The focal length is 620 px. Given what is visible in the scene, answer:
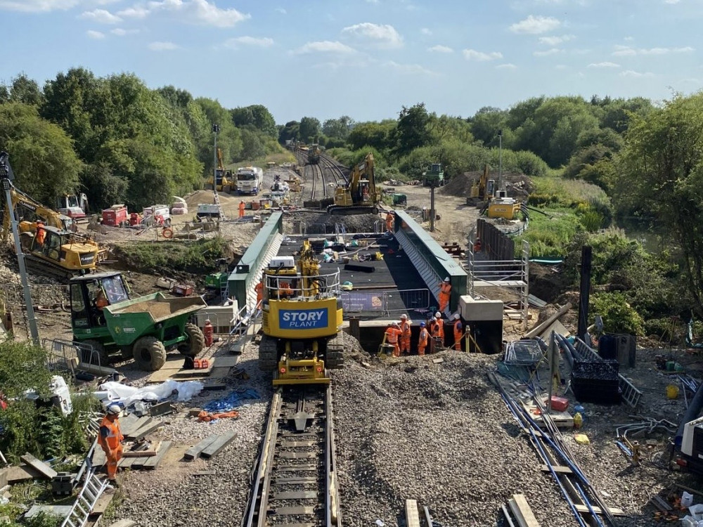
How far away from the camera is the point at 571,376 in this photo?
1214cm

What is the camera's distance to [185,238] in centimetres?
3397

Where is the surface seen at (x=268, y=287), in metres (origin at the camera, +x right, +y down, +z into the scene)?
(-1.82, 0.53, 13.44)

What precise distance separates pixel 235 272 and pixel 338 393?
297 inches

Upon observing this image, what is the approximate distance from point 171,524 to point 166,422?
3371 mm

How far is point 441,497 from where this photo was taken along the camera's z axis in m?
8.43

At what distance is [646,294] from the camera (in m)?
19.3

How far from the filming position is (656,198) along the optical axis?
1544cm

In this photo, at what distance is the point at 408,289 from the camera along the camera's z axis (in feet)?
66.9

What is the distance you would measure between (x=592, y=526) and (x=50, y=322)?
20021 mm

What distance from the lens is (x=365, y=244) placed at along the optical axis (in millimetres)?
27656

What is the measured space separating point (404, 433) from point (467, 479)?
1760 millimetres

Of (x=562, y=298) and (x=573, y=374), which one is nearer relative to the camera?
(x=573, y=374)

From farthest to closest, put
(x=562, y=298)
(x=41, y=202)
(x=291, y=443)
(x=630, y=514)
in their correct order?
(x=41, y=202) → (x=562, y=298) → (x=291, y=443) → (x=630, y=514)

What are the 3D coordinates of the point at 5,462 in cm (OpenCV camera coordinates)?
(-541, 312, 962)

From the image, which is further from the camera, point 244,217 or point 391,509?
point 244,217

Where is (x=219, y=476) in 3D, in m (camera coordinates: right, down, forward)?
(-1.98, 3.20, 9.23)

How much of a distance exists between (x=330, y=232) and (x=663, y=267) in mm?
18435

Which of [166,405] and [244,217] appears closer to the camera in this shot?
[166,405]

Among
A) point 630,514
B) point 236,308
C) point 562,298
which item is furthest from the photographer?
point 562,298

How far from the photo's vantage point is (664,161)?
15.4m

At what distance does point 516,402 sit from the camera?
38.2 ft

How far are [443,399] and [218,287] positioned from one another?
1543 centimetres
